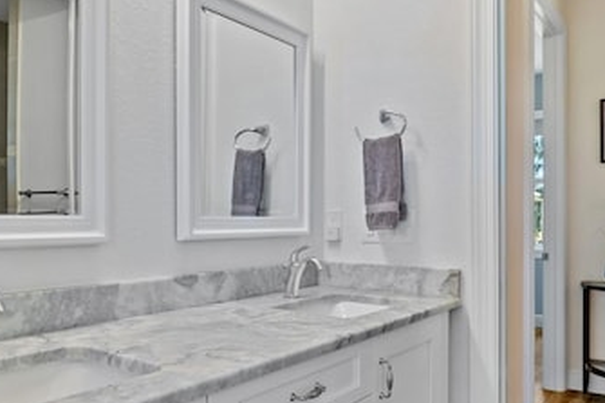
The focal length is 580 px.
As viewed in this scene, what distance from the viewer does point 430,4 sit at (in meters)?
2.07

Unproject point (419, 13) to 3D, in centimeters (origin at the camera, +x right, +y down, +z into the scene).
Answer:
(42, -67, 210)

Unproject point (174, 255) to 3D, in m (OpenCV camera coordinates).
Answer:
(-0.38, 0.16, 1.72)

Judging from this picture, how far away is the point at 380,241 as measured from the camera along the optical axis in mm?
2160

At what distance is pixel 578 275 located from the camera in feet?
12.2

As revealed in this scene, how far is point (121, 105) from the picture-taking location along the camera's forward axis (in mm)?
1570

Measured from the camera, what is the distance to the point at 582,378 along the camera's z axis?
3.62 metres

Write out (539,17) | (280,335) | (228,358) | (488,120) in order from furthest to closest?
(539,17), (488,120), (280,335), (228,358)

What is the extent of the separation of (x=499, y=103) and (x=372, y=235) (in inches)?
25.3

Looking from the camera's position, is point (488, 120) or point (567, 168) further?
point (567, 168)

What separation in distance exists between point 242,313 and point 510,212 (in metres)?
1.79

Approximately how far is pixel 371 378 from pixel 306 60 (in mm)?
1277

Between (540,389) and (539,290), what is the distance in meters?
2.27

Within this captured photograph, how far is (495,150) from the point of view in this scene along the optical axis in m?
1.92

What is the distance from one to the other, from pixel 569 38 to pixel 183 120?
3069mm

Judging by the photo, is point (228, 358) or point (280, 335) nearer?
point (228, 358)

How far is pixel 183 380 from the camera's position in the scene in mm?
970

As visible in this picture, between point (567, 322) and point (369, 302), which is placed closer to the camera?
point (369, 302)

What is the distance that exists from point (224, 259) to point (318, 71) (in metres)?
0.89

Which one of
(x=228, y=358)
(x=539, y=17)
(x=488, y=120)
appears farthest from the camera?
(x=539, y=17)

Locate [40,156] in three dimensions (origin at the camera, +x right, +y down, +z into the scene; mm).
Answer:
(-637, -108, 1397)

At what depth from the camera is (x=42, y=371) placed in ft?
3.88

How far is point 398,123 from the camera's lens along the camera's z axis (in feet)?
6.99
